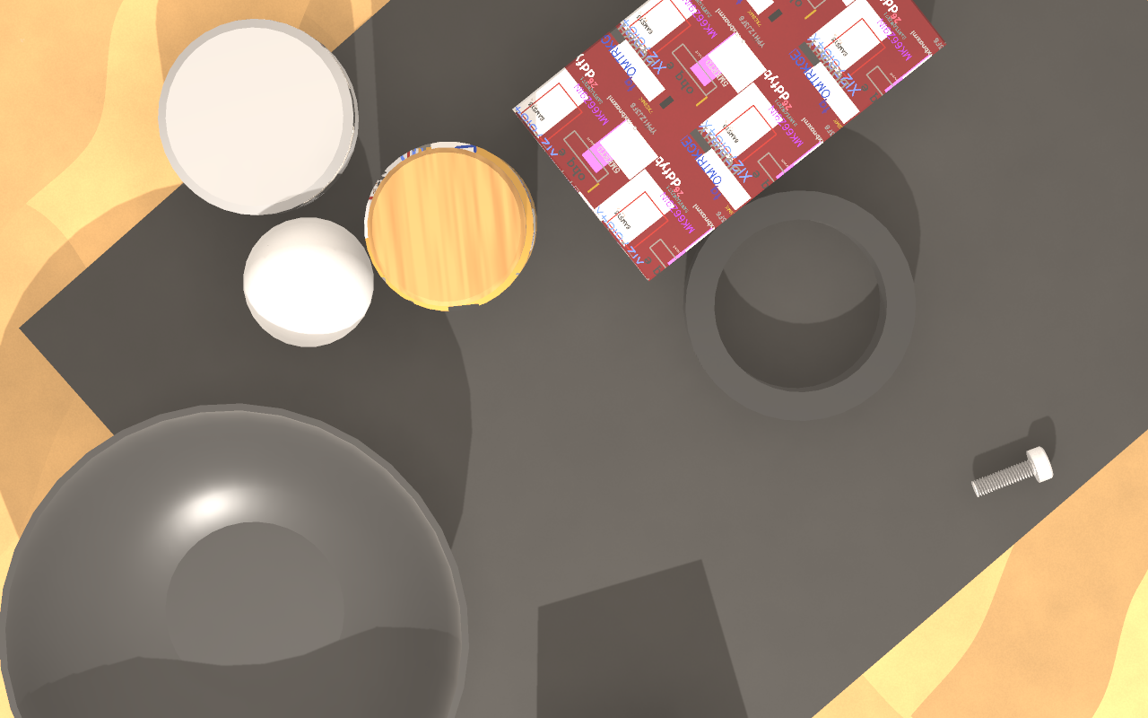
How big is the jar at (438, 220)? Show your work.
Real size ≈ 6.9 cm
Edges: (374, 185), (523, 267)
Apparent size = √((523 - 374)² + (267 - 185)²) = 170 px
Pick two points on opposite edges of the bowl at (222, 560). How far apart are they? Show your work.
Real size ≈ 18.7 cm
Edges: (11, 560), (454, 560)
Apparent size = 454 - 11 = 443 px
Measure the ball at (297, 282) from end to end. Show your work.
Real size ≈ 5.6 cm
Edges: (243, 282), (373, 282)
Apparent size = 373 - 243 = 130 px
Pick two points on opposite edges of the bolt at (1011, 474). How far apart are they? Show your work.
Real size ≈ 3.5 cm
Edges: (974, 488), (1049, 460)
Apparent size = √((1049 - 974)² + (488 - 460)²) = 80 px
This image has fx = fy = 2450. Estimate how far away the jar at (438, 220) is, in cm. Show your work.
Depth = focal length · real size / apparent size = 2450 · 6.9 / 170 = 99.4 cm
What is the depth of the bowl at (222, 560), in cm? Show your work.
Depth = focal length · real size / apparent size = 2450 · 18.7 / 443 = 103.4 cm
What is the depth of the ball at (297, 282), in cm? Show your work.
Depth = focal length · real size / apparent size = 2450 · 5.6 / 130 = 105.5 cm
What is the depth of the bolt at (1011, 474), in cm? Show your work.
Depth = focal length · real size / apparent size = 2450 · 3.5 / 80 = 107.2 cm
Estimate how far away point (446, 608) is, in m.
1.066
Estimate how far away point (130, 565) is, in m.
1.099
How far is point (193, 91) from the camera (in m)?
1.061
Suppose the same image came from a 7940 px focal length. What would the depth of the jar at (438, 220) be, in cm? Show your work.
Depth = focal length · real size / apparent size = 7940 · 6.9 / 170 = 322.3 cm
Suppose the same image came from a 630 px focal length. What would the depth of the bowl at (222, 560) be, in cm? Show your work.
Depth = focal length · real size / apparent size = 630 · 18.7 / 443 = 26.6 cm
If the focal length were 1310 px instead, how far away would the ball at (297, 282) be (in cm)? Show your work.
Depth = focal length · real size / apparent size = 1310 · 5.6 / 130 = 56.4 cm
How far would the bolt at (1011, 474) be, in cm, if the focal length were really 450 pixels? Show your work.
Depth = focal length · real size / apparent size = 450 · 3.5 / 80 = 19.7 cm
